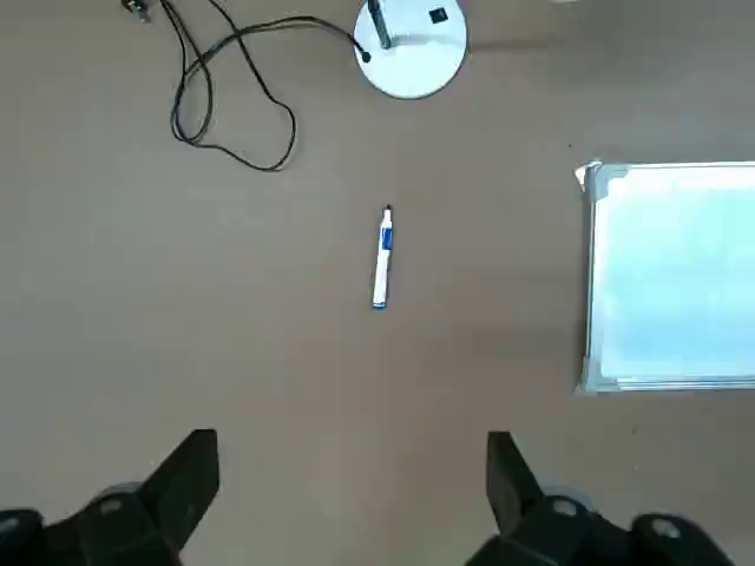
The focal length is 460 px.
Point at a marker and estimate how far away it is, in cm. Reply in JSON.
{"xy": [386, 226], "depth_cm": 59.6}
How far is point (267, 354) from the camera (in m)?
0.629
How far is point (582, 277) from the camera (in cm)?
59.9
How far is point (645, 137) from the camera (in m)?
0.573
